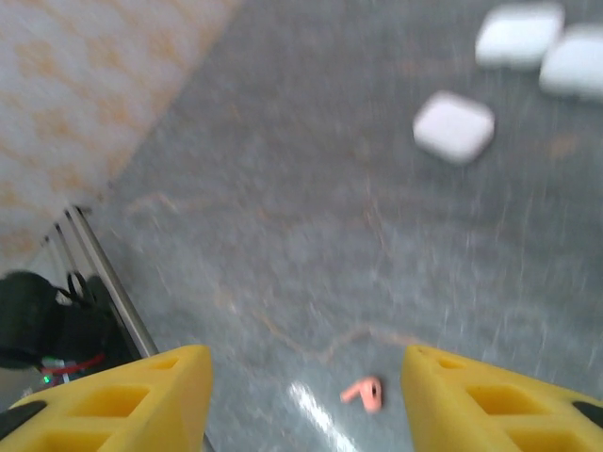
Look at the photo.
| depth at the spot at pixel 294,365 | 306 mm. |
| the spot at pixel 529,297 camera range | 236 mm. |
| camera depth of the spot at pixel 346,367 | 282 mm. |
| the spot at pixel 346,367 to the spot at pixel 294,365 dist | 48 mm. |
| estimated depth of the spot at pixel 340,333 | 295 mm. |
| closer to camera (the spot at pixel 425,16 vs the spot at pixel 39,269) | The spot at pixel 425,16. |
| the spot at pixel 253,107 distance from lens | 474 mm. |
